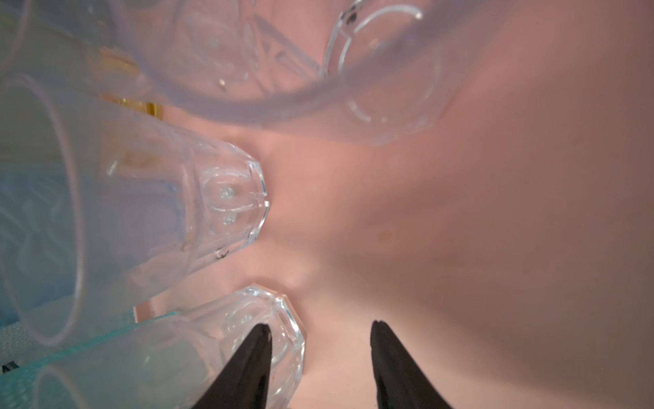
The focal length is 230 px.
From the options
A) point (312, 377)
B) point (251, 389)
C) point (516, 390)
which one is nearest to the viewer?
point (251, 389)

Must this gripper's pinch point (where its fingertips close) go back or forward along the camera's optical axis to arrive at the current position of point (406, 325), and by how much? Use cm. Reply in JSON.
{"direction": "forward", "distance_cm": 1.8}

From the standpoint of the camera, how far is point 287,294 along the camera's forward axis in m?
0.14

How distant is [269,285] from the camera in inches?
5.84

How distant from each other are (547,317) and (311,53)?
0.498 ft

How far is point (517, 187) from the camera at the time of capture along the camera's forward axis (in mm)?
89

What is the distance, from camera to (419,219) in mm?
106

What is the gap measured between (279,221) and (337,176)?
45 millimetres

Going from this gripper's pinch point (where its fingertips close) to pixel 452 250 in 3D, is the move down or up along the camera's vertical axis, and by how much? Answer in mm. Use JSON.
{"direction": "up", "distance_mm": 31}

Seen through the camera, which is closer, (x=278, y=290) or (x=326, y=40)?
(x=326, y=40)

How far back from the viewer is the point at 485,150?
0.09 m

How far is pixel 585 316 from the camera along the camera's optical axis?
84 millimetres

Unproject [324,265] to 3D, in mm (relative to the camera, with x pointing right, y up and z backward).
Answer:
(3, -33, -130)

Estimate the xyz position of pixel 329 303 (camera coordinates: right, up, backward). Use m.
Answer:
(0.006, -0.053, -0.130)

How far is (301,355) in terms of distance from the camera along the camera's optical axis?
0.459 ft

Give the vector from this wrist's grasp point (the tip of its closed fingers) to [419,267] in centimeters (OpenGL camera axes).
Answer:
(4.8, 2.2, -1.3)

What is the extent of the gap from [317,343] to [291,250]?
0.175ft

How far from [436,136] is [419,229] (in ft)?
0.13

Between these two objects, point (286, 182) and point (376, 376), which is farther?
point (286, 182)

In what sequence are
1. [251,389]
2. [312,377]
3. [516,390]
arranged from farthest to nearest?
1. [312,377]
2. [516,390]
3. [251,389]

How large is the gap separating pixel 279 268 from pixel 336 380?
0.224ft

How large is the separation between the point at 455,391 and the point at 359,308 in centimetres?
5.3

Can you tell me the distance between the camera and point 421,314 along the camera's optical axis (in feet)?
0.36

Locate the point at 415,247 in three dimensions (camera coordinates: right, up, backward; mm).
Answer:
(45, -19, -108)

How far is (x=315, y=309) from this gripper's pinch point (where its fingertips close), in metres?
0.04

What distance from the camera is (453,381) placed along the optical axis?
105mm

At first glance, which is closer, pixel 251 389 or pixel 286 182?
pixel 251 389
